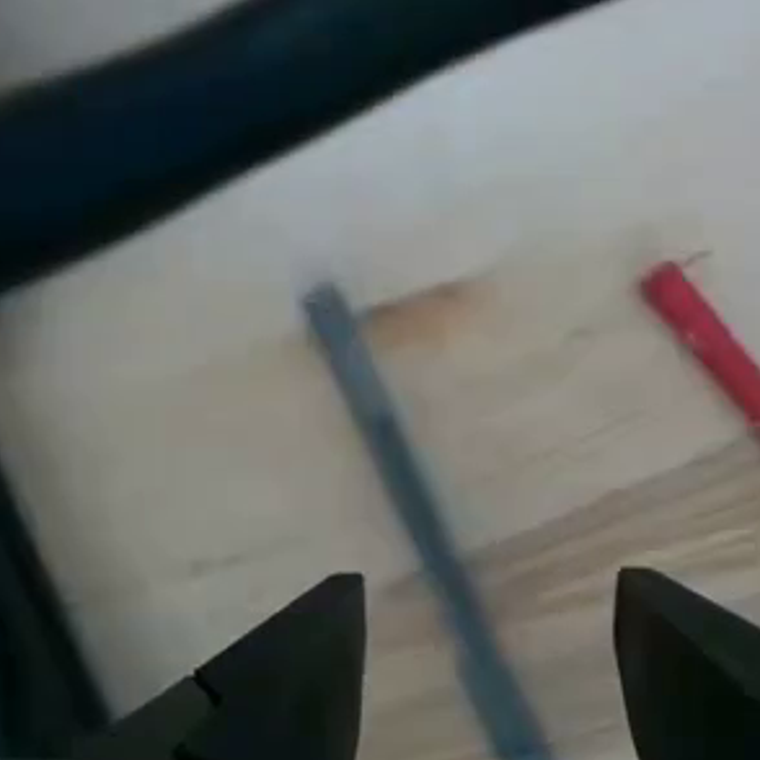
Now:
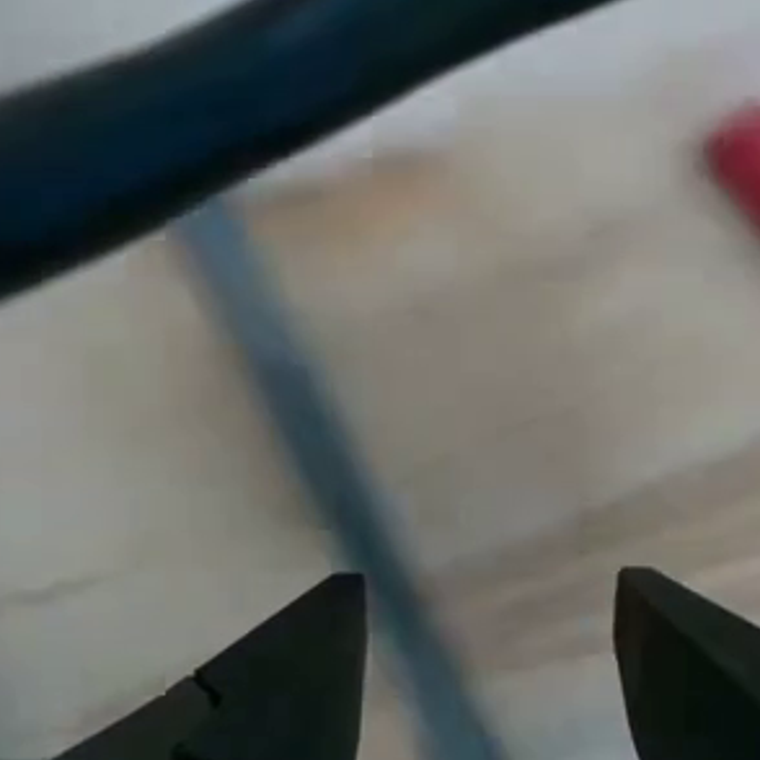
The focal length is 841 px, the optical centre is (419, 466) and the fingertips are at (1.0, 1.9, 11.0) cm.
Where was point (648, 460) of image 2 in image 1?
[613, 478]
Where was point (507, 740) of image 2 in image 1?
[519, 668]
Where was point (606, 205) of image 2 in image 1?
[580, 320]
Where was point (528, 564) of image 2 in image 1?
[534, 547]
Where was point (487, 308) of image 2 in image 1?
[507, 382]
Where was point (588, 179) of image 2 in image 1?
[568, 304]
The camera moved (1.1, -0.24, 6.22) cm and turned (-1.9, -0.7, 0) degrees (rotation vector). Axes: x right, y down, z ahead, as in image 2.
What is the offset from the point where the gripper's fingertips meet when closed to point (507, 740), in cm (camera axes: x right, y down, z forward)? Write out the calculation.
In image 1: (519, 668)
Lens distortion: small
With the camera's turn undone = (519, 668) rotated by (1.9, 0.7, 0) degrees = (529, 639)
Disparity in y = 639 - 740 = -101 px
Pixels from centre = 639 - 466 = 173 px
Depth = (focal length * move down - pixels from centre * move ahead) / disparity = (841 * (-0.24) - 173 * 6.22) / (-101) = (-201.84 - 1076.06) / (-101) = -1277.9 / (-101) = 12.7 cm
Right of the camera = (x - centre x) * depth / focal length = (507 - 419) * 12.7 / 841 = 1.3 cm
Down from the camera = (y - centre y) * depth / focal length = (740 - 466) * 12.7 / 841 = 4.1 cm
Offset = (right, down, depth) - fingertips = (1.3, 4.1, 12.7) - (1.0, 1.9, 11.0) = (0.3, 2.2, 1.7) cm
Between the fingers? no
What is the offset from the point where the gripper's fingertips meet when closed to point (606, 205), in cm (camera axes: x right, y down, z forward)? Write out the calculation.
In image 1: (580, 320)
Lens distortion: small
With the camera's turn undone = (580, 320) rotated by (1.9, 0.7, 0) degrees = (592, 291)
Disparity in y = 291 - 205 = 86 px
Pixels from centre = 291 - 466 = -175 px
Depth = (focal length * move down - pixels from centre * move ahead) / disparity = (841 * (-0.24) - (-175) * 6.22) / 86 = (-201.84 - (-1088.5)) / 86 = 886.66 / 86 = 10.3 cm
Right of the camera = (x - centre x) * depth / focal length = (606 - 419) * 10.3 / 841 = 2.3 cm
Down from the camera = (y - centre y) * depth / focal length = (205 - 466) * 10.3 / 841 = -3.2 cm
Offset = (right, down, depth) - fingertips = (2.3, -3.2, 10.3) - (1.0, 1.9, 11.0) = (1.3, -5.1, -0.7) cm
Between the fingers? no
